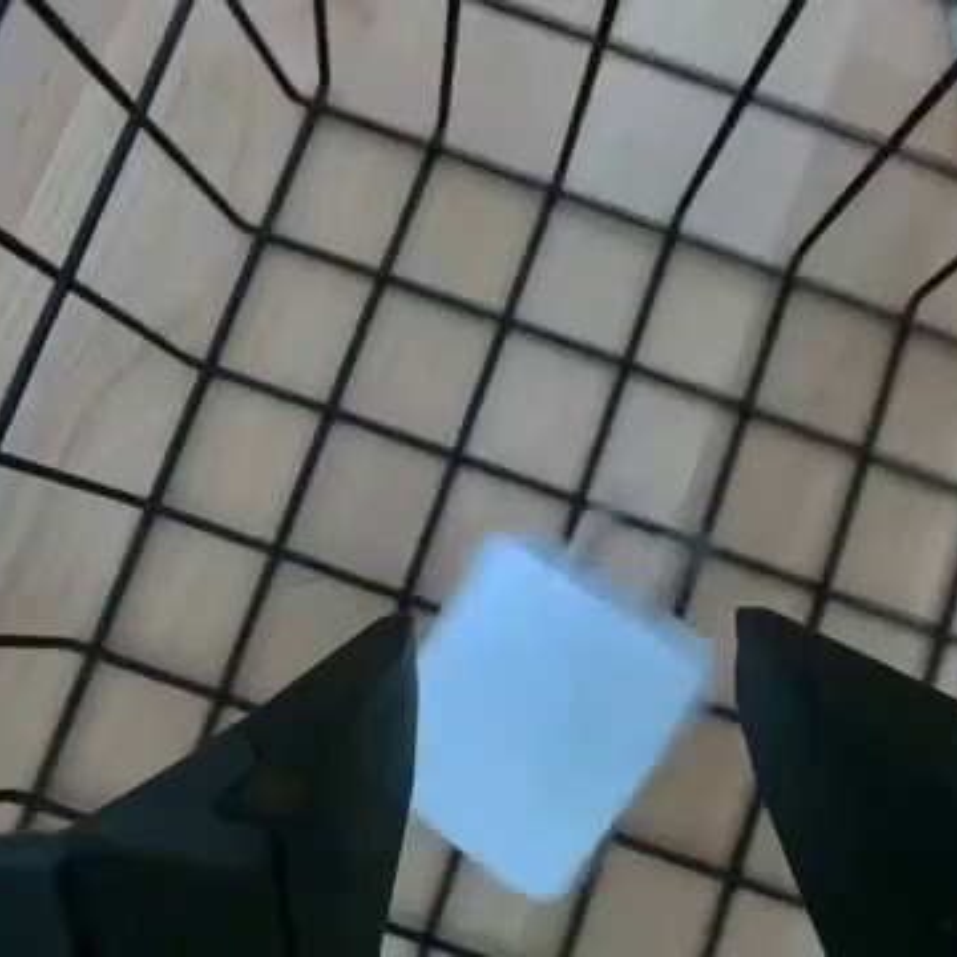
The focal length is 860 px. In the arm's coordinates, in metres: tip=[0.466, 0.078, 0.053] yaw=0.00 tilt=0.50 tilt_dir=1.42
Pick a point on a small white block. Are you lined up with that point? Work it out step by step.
Small white block: at (548, 716)
Going straight down, the gripper lands at: (543, 631)
Offset right in the image ≈ 0.001 m
Offset up in the image ≈ -0.013 m
Image right, in the arm's axes = (cos(yaw), sin(yaw)) = (cos(0.00), sin(0.00)) = (1.000, 0.000)
Image up, in the arm's axes = (-sin(yaw), cos(yaw)) = (0.000, 1.000)
Move = offset right × image right + offset up × image up = 0.001 × (1.000, 0.000) + (-0.013) × (0.000, 1.000) = (0.001, -0.013) m
New position = tip + move = (0.466, 0.078) + (0.001, -0.013) = (0.467, 0.065) m
Length of the move = √(0.001² + (-0.013)²) = 0.013 m
Lined up (within 0.02 m)? 0.013 < 0.02, so yes
